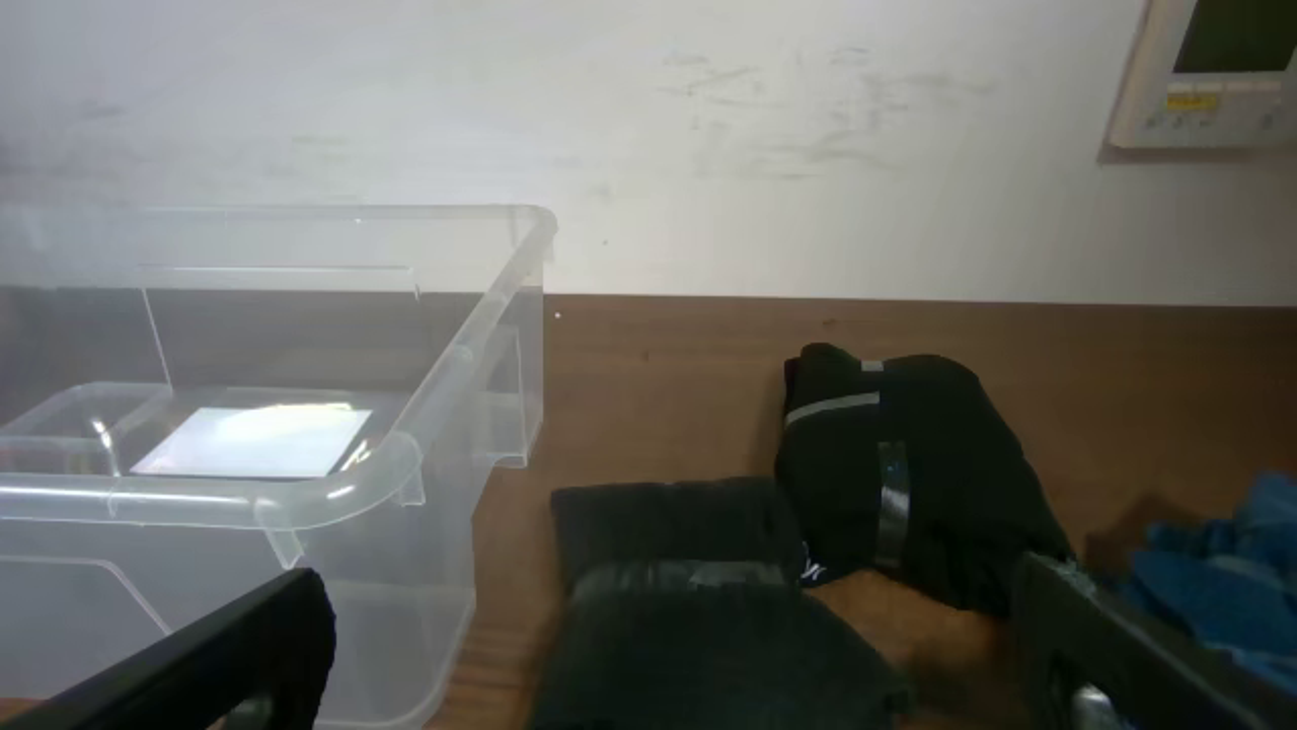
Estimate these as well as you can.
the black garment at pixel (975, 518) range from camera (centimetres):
29
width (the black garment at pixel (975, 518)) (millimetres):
122
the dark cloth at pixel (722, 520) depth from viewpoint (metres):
0.31
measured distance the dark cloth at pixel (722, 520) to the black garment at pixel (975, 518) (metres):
0.11
